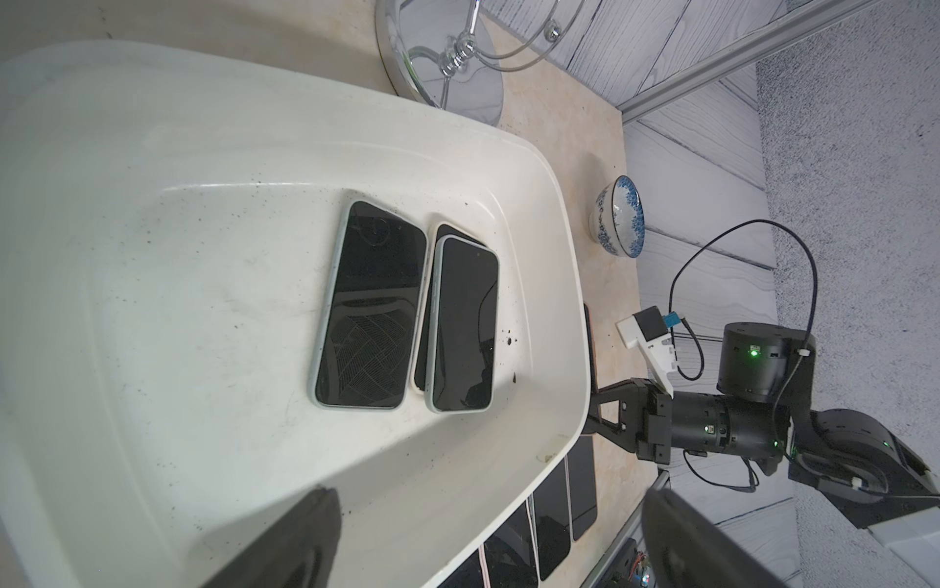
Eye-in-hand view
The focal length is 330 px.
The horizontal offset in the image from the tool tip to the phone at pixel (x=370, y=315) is 0.08m to the left.
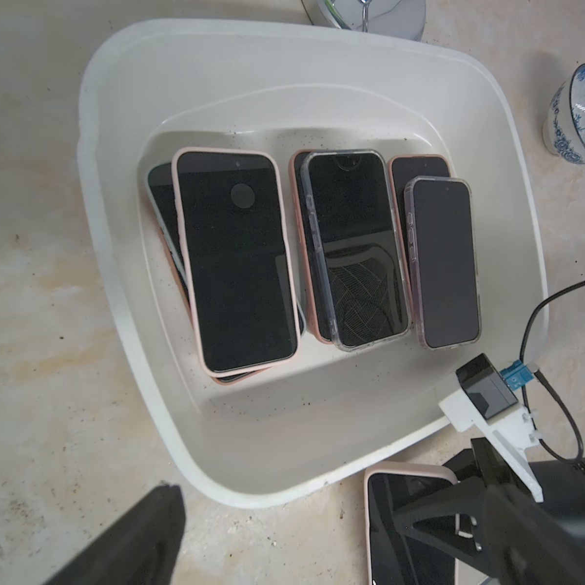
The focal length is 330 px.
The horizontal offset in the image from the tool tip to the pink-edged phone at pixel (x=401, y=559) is 0.07m to the right.
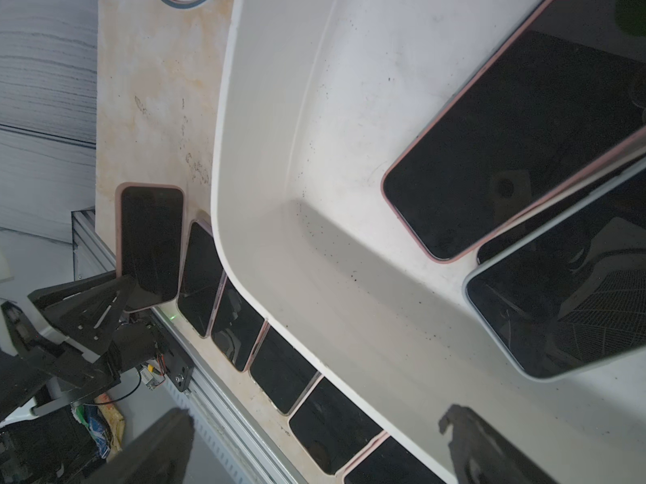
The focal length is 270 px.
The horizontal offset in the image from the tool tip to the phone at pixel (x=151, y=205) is 0.19m to the left.
